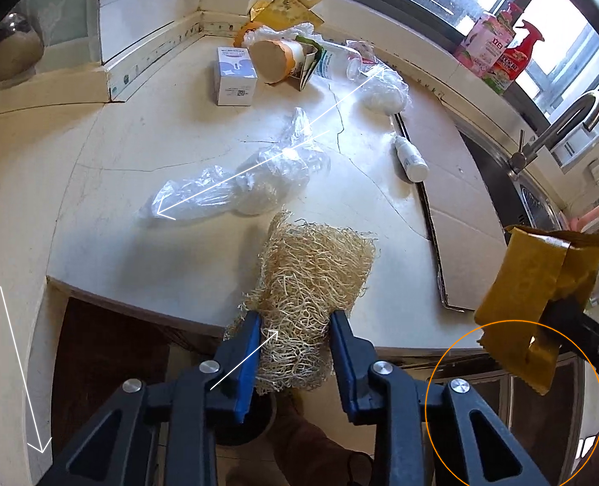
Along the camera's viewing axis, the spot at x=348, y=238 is twelve centimetres out.
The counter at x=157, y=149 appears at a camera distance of eighteen centimetres.
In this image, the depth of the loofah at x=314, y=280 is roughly eleven centimetres.
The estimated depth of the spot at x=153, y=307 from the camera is thirteen centimetres.
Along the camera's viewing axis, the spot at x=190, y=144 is nineteen centimetres out.
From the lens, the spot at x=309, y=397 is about eighty centimetres away.
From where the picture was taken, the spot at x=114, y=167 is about sixteen centimetres away.
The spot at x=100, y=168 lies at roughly fifteen centimetres from the camera.
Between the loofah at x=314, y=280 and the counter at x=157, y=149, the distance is sixteen centimetres.
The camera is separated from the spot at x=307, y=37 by twenty-five centimetres.
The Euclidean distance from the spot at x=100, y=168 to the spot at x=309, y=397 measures ninety centimetres.
